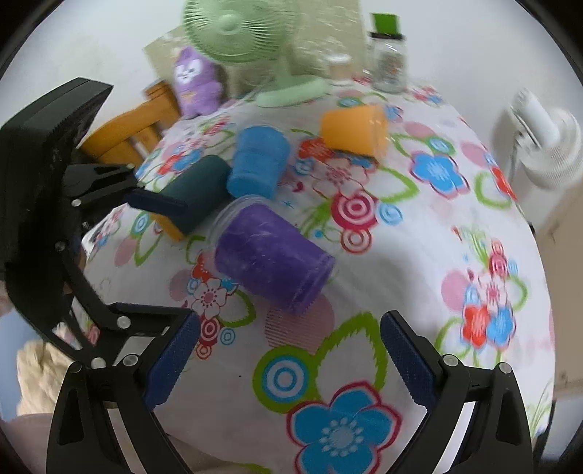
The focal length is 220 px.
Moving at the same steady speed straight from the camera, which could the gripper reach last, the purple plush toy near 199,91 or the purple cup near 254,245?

The purple plush toy

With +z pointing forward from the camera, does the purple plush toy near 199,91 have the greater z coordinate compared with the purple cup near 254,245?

Yes

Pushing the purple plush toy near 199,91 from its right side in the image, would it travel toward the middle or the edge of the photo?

The edge

